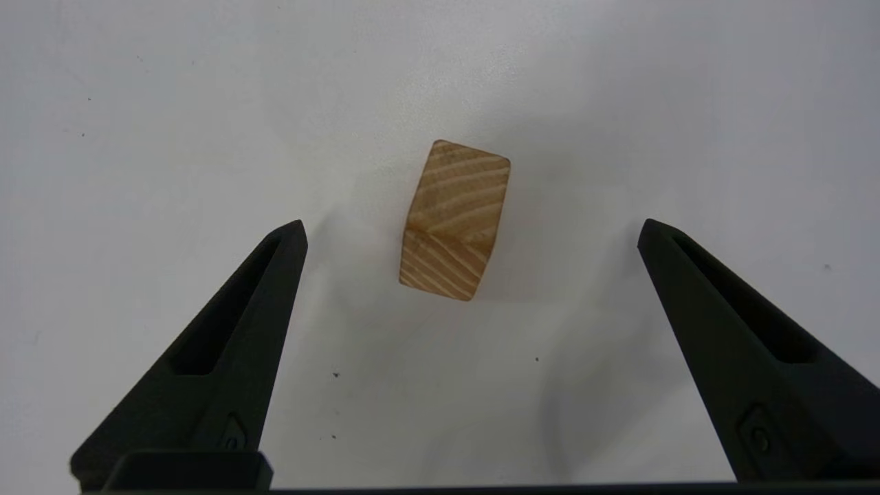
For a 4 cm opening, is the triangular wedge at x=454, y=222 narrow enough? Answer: Yep.
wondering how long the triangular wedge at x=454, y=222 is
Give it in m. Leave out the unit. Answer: 0.047
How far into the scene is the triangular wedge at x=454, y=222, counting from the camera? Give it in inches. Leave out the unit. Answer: 4.7
